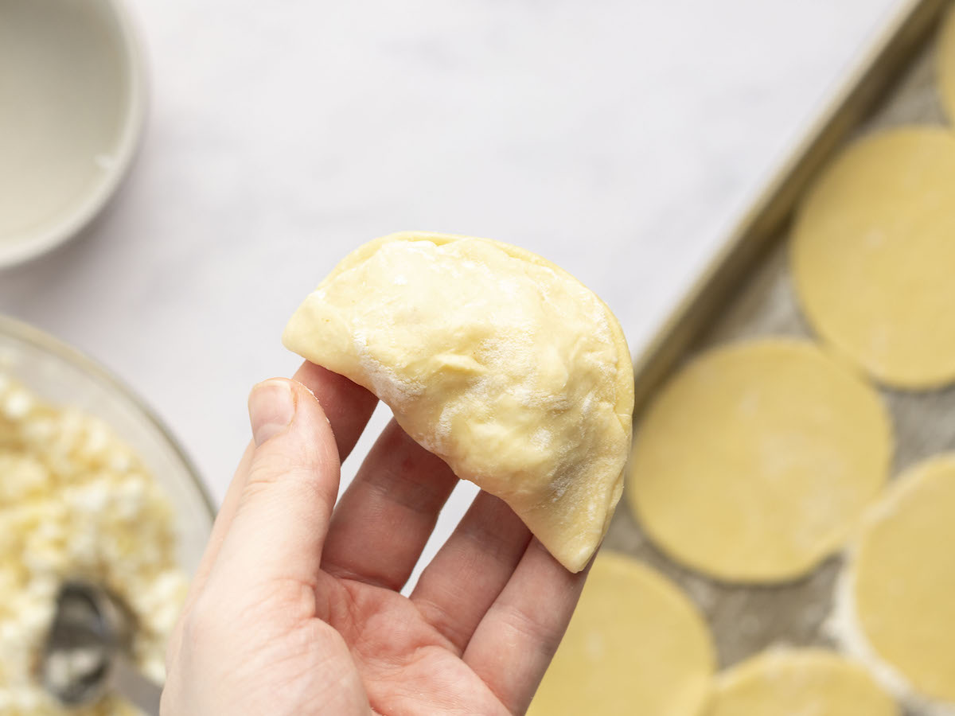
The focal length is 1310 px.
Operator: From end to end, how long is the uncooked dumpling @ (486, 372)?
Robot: 8.3 centimeters
